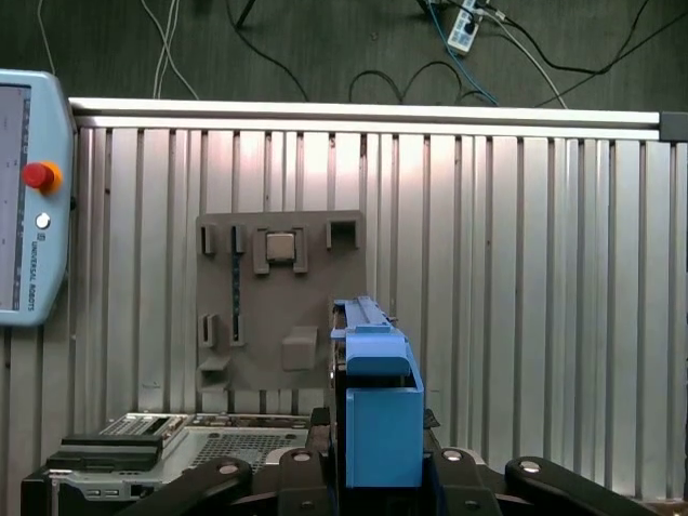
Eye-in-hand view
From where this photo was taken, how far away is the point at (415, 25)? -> 139.4 centimeters.
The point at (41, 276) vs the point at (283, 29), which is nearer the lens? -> The point at (41, 276).
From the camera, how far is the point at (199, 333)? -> 50.4 centimeters.
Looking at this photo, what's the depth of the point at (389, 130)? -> 54.3 centimeters.
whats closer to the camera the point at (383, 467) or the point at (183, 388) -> The point at (383, 467).
